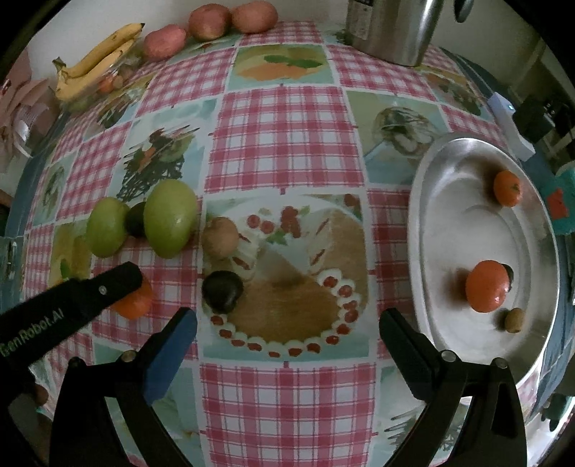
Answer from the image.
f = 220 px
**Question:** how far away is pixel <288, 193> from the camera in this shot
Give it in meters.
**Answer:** Around 0.157 m.

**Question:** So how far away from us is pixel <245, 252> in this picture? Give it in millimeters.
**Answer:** I'd estimate 150 mm.

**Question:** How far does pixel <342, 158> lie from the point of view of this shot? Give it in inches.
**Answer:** Approximately 6.4 in.

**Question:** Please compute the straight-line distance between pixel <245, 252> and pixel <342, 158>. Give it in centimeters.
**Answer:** The distance is about 10.5 cm.

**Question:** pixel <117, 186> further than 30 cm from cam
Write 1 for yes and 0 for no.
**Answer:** 0

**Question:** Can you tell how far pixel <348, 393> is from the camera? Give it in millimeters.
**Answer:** The camera is 123 mm from pixel <348, 393>.

